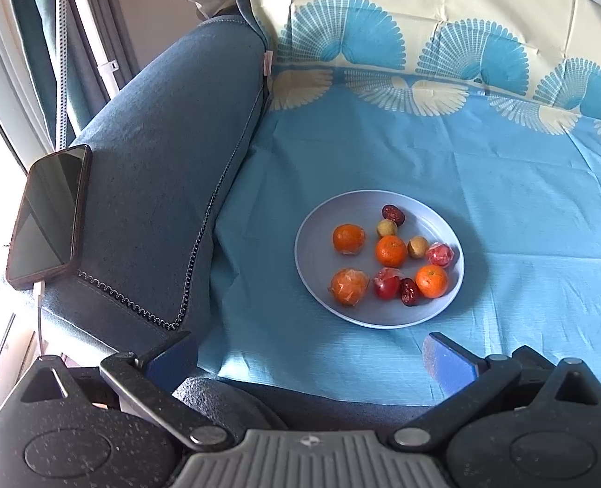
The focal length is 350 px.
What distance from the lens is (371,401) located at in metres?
0.303

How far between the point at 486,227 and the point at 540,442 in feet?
1.436

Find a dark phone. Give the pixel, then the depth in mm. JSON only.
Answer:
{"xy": [49, 215], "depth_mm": 246}

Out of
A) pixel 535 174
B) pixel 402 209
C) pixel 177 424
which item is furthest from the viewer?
pixel 535 174

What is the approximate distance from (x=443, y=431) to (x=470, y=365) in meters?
0.042

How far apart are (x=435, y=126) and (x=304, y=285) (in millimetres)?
410

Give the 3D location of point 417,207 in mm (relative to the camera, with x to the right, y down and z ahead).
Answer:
(149, -47, 426)

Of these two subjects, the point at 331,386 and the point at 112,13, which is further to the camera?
the point at 112,13

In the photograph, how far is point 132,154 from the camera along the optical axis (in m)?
0.321

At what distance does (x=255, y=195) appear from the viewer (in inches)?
18.89

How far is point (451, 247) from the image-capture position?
0.386m

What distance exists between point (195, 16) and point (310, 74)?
42.7 cm

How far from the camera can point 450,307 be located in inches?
14.05

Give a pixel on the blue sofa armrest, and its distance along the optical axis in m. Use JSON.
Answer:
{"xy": [160, 174], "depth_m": 0.337}

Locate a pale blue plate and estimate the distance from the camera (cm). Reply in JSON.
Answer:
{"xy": [318, 285], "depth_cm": 36.6}

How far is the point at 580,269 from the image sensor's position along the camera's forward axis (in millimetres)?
367

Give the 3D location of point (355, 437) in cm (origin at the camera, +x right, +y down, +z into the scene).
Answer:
(1.0, 3.8, 5.9)

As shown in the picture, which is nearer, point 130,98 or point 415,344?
point 415,344

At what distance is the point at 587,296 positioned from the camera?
0.340 meters

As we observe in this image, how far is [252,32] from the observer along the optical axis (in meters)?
0.605
